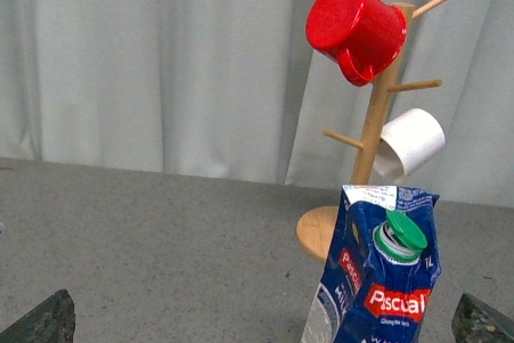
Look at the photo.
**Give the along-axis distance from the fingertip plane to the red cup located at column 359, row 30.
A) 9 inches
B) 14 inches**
B) 14 inches

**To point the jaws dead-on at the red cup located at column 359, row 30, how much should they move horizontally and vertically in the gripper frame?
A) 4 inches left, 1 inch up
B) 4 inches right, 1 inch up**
B) 4 inches right, 1 inch up

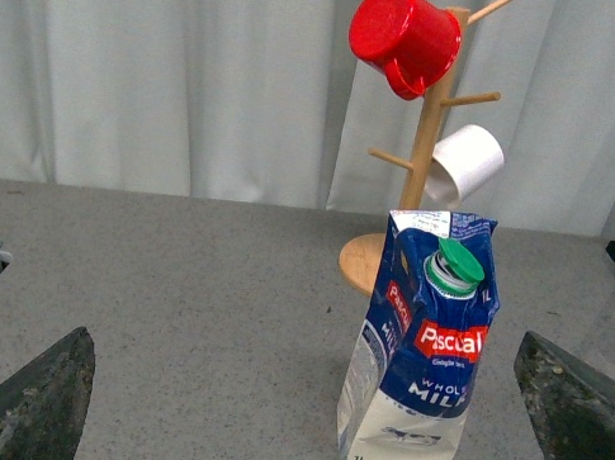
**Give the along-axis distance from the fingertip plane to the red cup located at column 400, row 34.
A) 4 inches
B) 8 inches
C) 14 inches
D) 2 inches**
C) 14 inches

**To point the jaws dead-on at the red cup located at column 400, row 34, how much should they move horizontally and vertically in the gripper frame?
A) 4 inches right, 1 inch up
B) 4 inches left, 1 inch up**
A) 4 inches right, 1 inch up

